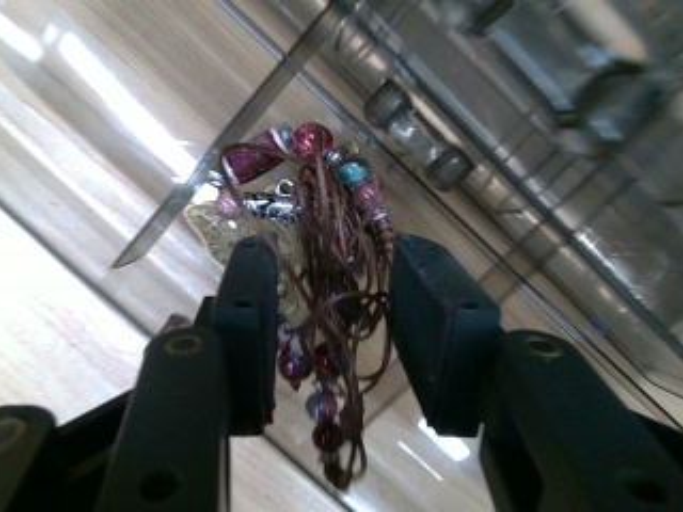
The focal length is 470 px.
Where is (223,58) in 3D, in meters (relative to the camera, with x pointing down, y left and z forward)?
(-0.064, 0.038, 0.146)

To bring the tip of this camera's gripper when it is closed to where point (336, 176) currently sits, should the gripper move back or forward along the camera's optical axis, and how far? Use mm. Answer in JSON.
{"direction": "back", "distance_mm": 18}

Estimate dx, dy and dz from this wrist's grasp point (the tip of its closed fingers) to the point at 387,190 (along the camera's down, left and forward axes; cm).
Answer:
(-2.8, -1.7, 4.2)

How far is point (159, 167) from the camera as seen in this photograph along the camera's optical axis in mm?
148

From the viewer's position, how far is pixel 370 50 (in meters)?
0.149

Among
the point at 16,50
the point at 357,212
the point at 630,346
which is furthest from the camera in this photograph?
the point at 630,346

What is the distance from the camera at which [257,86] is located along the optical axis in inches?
5.81

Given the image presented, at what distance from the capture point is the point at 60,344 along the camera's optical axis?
0.497 feet

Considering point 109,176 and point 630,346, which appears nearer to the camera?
point 109,176

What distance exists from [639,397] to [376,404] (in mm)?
91

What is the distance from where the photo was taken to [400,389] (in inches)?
6.39

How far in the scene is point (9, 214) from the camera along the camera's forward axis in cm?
14.5

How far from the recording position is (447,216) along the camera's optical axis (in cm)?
15.7

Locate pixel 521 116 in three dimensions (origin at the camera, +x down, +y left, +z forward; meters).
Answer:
(-0.045, -0.058, 0.156)

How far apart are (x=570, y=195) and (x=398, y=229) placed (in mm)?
58

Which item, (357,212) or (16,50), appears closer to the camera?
(357,212)

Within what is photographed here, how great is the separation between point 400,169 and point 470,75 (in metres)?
0.037

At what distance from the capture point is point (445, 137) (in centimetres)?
15.4

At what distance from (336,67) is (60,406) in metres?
0.149

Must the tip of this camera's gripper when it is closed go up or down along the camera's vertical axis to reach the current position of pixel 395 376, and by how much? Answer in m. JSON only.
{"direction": "down", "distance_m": 0.035}

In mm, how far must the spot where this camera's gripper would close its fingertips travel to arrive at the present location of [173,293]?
68

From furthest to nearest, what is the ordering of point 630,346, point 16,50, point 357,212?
point 630,346
point 16,50
point 357,212

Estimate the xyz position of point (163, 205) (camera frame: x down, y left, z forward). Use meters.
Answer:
(-0.017, 0.059, 0.149)

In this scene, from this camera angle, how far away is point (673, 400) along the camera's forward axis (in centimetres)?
17.1

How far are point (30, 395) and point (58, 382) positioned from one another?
1.1 centimetres

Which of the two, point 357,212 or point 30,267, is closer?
point 357,212
